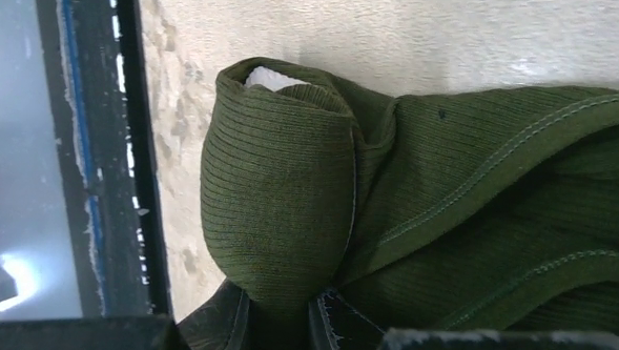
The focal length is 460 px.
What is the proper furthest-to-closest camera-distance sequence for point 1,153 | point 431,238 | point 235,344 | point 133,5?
point 1,153
point 133,5
point 431,238
point 235,344

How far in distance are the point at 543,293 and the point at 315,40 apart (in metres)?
0.089

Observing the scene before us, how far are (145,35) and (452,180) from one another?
0.547ft

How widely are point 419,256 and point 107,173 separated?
0.215m

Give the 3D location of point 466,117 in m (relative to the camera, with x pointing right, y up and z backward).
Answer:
(0.034, 0.013, -0.100)

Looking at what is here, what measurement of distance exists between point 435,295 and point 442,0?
69 mm

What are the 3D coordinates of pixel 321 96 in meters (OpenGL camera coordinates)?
(0.003, 0.019, -0.107)

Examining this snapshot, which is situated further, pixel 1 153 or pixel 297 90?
pixel 1 153

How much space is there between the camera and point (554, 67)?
0.092 meters

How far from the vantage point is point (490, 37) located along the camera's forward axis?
0.327 feet

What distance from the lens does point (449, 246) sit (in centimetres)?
10.6

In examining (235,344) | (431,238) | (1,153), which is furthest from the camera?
(1,153)

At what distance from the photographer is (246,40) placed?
158mm

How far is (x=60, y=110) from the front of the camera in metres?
0.291

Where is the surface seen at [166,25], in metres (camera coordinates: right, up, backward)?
(-0.063, 0.065, -0.194)

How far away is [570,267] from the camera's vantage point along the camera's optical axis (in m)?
0.087

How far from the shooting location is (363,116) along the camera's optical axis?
0.392 ft

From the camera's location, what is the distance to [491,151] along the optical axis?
3.76 inches

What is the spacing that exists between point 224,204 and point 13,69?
0.346 metres

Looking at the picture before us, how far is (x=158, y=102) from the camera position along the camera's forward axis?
213 millimetres

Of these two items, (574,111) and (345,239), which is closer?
(574,111)

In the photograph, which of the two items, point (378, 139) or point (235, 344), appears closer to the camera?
point (235, 344)

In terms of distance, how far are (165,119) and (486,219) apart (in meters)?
0.157
